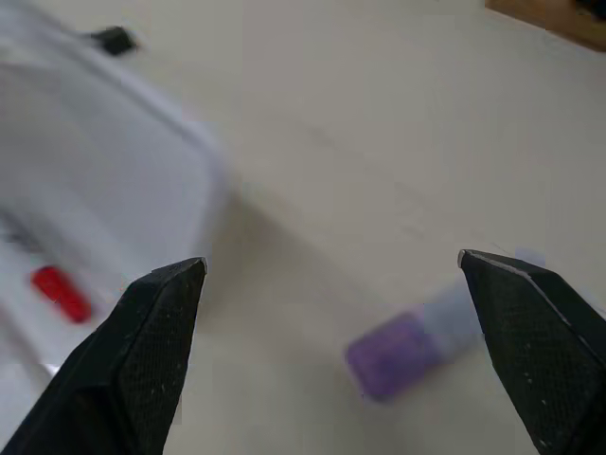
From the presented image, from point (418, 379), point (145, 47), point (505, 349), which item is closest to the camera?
point (505, 349)

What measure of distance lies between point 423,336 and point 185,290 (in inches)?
5.30

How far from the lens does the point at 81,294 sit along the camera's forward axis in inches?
7.72

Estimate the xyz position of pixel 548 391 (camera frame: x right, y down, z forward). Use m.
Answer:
(0.045, 0.030, 0.066)

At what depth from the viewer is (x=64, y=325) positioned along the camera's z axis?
0.614 feet

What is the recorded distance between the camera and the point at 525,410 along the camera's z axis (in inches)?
2.87

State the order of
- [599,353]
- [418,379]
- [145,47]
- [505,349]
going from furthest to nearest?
[145,47]
[418,379]
[505,349]
[599,353]

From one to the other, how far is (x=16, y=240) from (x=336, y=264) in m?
0.184

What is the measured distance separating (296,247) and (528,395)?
0.154m

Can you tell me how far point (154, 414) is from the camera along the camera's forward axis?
2.63 inches

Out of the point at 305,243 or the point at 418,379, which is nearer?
the point at 418,379

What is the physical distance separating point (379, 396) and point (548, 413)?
0.109 meters

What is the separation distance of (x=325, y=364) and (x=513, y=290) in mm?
115

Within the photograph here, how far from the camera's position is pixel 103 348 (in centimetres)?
6.0

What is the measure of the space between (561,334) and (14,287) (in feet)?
0.782

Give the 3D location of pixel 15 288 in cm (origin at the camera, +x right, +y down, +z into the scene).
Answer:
(-15.1, 3.3, 19.7)

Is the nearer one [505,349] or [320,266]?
[505,349]

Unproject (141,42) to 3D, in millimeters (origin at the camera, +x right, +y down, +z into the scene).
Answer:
(-137, -162, 324)

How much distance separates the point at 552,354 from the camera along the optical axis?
0.065 m

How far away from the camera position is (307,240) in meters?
0.222

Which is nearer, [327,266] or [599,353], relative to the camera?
[599,353]

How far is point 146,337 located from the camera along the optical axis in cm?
6.5

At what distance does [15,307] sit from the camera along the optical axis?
191mm
